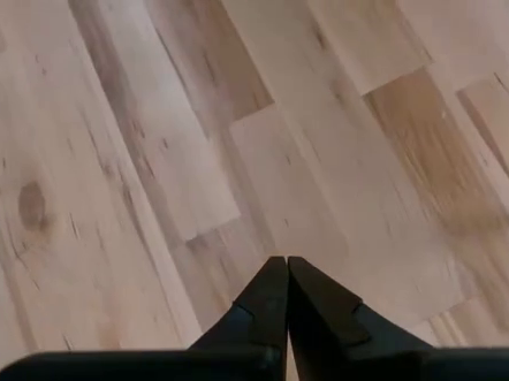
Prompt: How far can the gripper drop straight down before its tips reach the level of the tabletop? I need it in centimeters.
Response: 9

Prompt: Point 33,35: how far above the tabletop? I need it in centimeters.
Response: 0

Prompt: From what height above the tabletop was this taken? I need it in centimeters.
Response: 20

